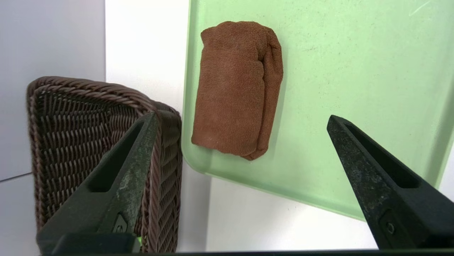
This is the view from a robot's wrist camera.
Is the folded brown cloth seen at column 235, row 88 more than 7 inches in width? (yes/no) No.
depth of the folded brown cloth seen at column 235, row 88
Use inches. Approximately 8.4 inches.
The folded brown cloth seen at column 235, row 88 — real length in inches? Approximately 4.9 inches.
